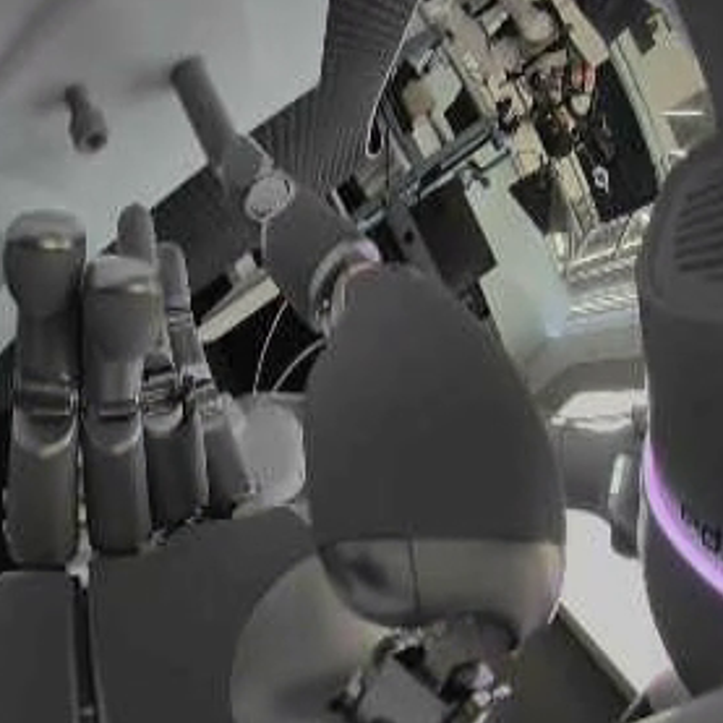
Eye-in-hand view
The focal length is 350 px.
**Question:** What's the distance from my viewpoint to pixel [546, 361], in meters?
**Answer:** 3.788 m

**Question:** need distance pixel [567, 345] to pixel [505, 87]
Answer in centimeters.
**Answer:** 230.7 cm

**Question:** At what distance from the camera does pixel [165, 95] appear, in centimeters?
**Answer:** 11.9 cm

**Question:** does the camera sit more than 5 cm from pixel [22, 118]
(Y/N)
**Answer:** Y

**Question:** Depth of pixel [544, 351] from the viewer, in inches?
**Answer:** 151.5 in

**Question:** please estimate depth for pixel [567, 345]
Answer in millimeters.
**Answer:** 3606 mm

